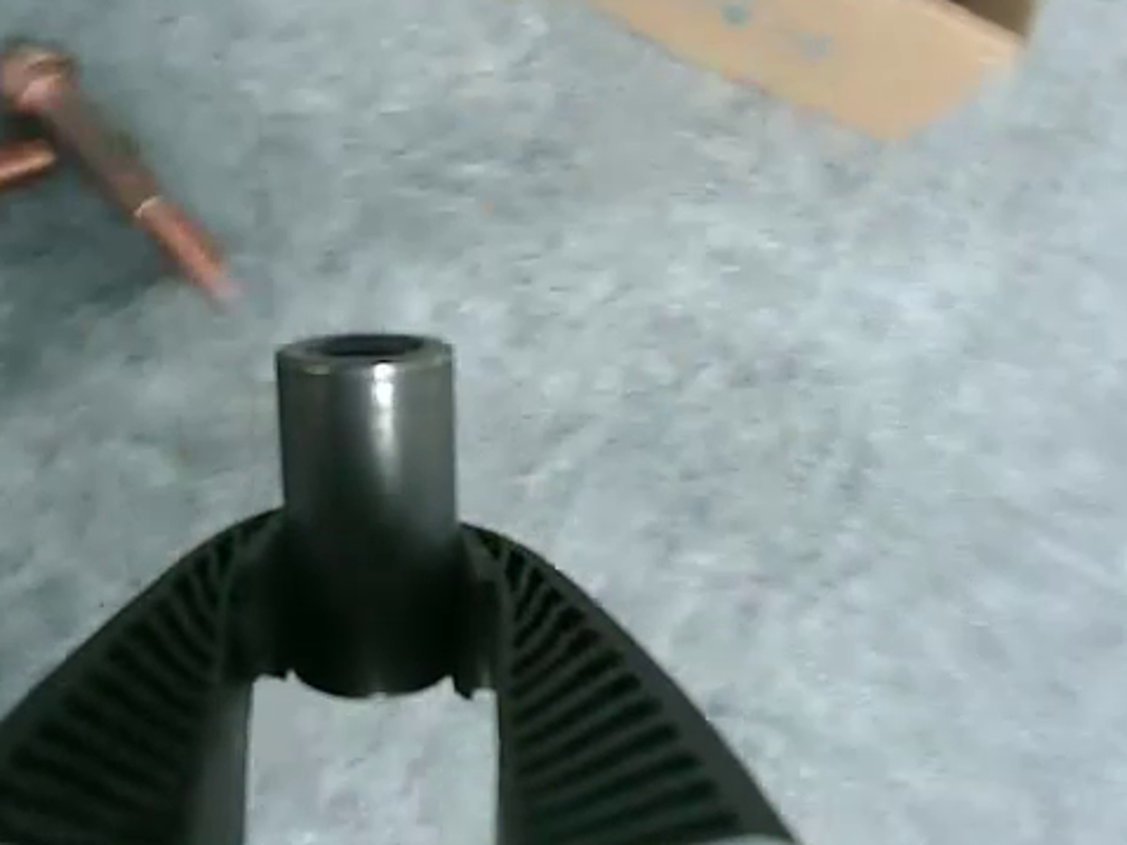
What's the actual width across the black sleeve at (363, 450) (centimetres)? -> About 1.8 cm, judging by the image.
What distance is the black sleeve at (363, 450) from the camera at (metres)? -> About 0.102 m from the camera.
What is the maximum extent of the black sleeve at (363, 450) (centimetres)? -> That's around 3.7 cm.
